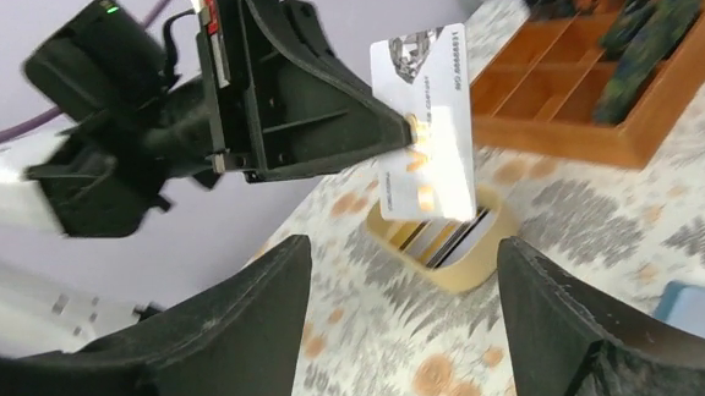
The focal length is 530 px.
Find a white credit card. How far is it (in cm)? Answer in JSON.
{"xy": [421, 76], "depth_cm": 23.6}
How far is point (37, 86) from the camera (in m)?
0.304
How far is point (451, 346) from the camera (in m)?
0.459
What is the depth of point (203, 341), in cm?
7.5
